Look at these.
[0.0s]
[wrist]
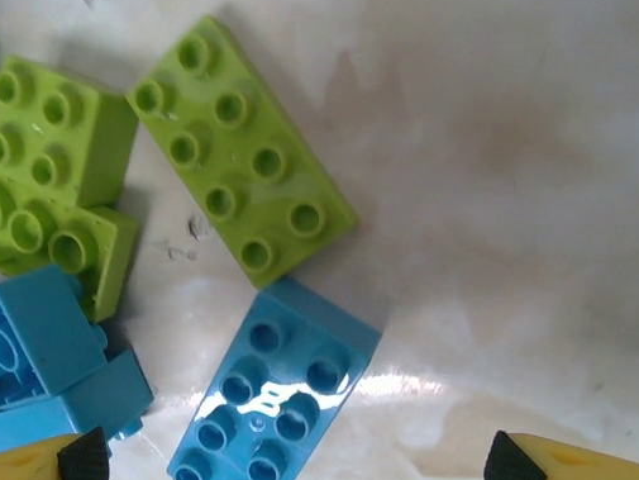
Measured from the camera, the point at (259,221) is 0.13 m away.
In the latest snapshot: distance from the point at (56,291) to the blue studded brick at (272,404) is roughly 0.07 m
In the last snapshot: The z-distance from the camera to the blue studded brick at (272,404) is 0.12 m.
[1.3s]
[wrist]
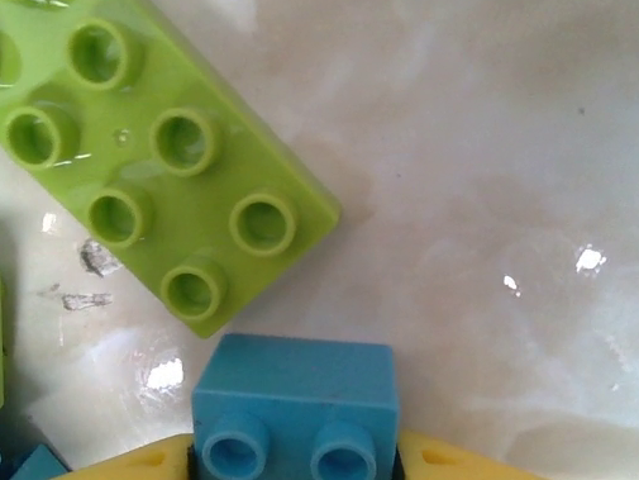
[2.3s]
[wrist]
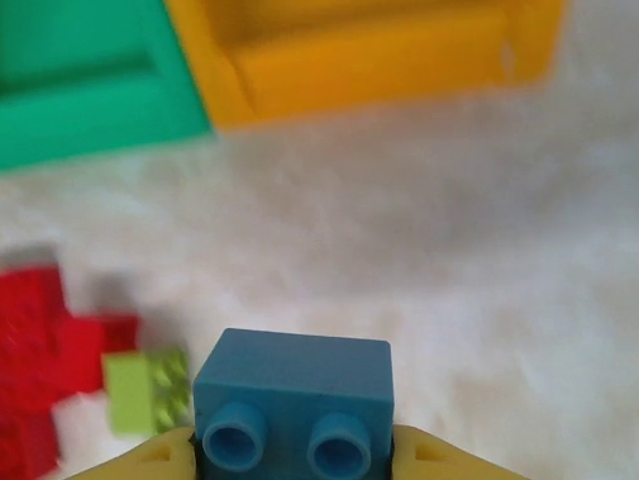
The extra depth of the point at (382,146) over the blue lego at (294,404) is 0.13 m.
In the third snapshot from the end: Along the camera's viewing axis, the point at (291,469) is 0.12 m out.
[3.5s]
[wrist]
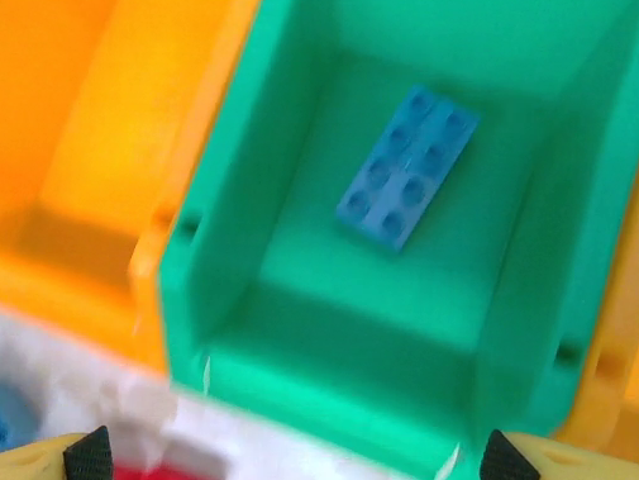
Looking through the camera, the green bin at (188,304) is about 0.16 m away.
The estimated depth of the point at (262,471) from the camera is 0.21 m.
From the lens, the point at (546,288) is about 0.15 m away.
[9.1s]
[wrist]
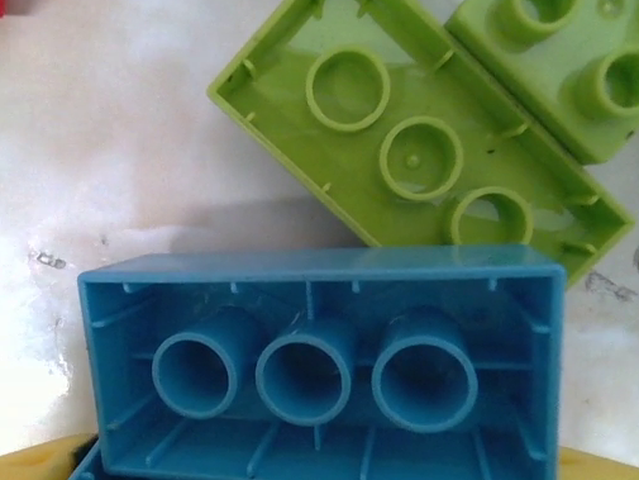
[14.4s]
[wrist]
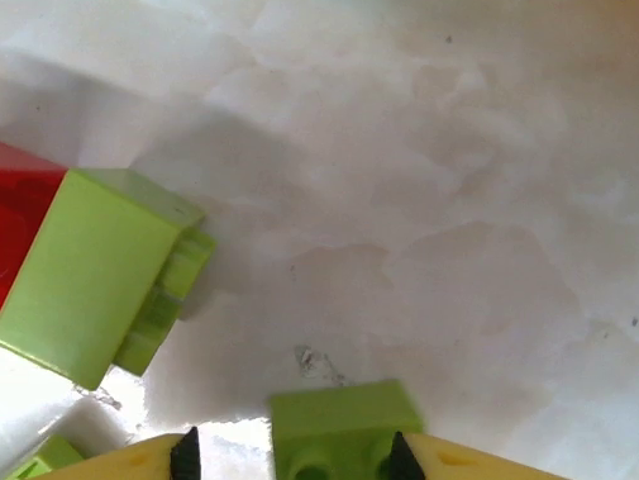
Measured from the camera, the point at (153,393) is 0.11 m away.
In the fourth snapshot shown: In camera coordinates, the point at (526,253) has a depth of 0.19 m.
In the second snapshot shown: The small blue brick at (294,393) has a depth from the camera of 0.08 m.
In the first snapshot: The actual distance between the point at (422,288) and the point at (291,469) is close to 0.06 m.
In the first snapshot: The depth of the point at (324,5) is 0.12 m.
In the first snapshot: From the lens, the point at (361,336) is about 0.12 m away.
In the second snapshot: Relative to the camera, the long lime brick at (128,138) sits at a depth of 0.07 m.
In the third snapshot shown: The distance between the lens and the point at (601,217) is 0.20 m.
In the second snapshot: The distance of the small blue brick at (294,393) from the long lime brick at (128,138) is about 0.05 m.
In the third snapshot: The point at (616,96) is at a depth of 0.20 m.
